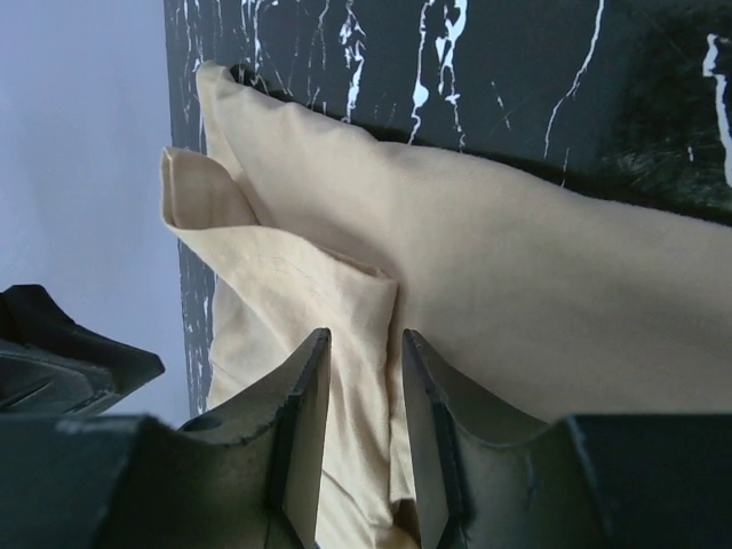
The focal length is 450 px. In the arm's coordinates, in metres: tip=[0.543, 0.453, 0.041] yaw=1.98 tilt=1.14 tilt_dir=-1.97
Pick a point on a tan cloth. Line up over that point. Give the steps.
Tan cloth: at (575, 303)
Going straight down, the gripper lands at: (386, 333)
Gap right in the picture ≈ 0.065 m
Gap up in the picture ≈ 0.021 m
Picture right, in the arm's axes = (cos(yaw), sin(yaw)) = (cos(1.98), sin(1.98)) = (-0.398, 0.917)
Picture up, in the arm's axes = (-sin(yaw), cos(yaw)) = (-0.917, -0.398)
Move = gap right * picture right + gap up * picture up = 0.065 * (-0.398, 0.917) + 0.021 * (-0.917, -0.398) = (-0.045, 0.051) m
Goal = tip + move = (0.543, 0.453) + (-0.045, 0.051) = (0.498, 0.504) m
Distance to move = sqrt((-0.045)^2 + 0.051^2) = 0.068 m
Lined up before moving (within 0.02 m)? 0.068 >= 0.02, so no
